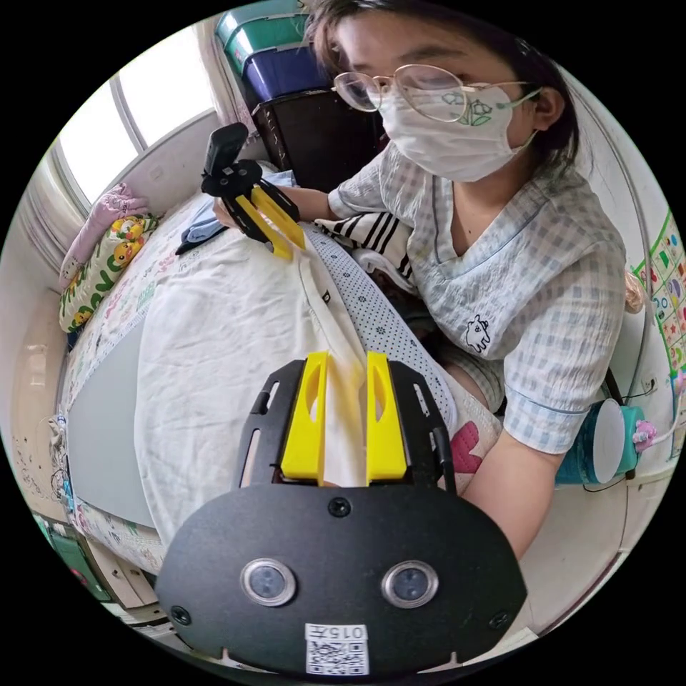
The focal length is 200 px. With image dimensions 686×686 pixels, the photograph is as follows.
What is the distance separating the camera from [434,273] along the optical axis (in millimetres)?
502

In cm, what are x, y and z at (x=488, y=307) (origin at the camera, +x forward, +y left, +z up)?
(37.2, -31.8, 9.1)

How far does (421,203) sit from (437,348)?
550mm

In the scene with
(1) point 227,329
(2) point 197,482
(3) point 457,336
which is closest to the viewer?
(2) point 197,482

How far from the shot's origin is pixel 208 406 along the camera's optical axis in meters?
0.287

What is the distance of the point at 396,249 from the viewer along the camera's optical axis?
543 millimetres

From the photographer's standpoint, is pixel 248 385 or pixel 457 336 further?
pixel 457 336

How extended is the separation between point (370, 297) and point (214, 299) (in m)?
0.377

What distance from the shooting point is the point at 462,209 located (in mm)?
346

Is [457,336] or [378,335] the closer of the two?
[378,335]

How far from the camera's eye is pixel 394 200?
421 mm

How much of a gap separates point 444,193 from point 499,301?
0.934 feet

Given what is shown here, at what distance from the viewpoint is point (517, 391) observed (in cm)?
26.1

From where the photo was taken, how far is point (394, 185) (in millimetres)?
391

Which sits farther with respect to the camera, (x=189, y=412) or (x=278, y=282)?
(x=278, y=282)

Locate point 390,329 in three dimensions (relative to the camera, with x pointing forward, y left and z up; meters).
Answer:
(0.345, -0.080, 0.035)

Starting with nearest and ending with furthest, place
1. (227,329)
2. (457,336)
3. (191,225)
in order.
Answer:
(227,329) < (457,336) < (191,225)

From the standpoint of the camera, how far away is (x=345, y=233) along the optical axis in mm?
537

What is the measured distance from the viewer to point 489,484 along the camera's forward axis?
0.200 metres

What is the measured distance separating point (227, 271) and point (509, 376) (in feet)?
2.332

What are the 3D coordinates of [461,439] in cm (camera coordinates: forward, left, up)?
(25.4, -17.5, -13.6)

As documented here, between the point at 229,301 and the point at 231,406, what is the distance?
0.836 ft

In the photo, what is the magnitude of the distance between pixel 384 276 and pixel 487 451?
0.533 metres
